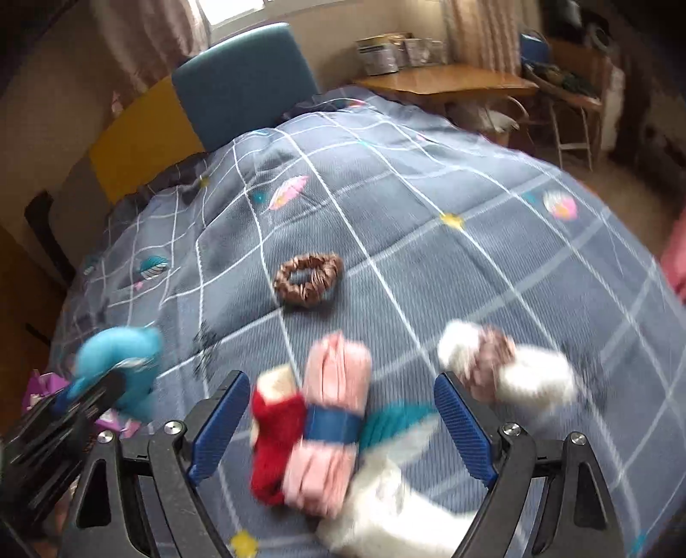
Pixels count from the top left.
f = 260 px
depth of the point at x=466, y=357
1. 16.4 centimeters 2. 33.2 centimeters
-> 1
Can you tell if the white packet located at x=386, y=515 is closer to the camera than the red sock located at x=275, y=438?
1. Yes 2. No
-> 1
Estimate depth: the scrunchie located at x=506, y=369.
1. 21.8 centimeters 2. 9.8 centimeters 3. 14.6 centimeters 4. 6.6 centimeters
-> 3
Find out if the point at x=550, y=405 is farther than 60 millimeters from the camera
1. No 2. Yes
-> 2
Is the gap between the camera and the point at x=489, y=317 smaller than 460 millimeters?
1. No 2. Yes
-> 2
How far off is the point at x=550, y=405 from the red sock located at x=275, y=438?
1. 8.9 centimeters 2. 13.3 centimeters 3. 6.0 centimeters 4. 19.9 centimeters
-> 4
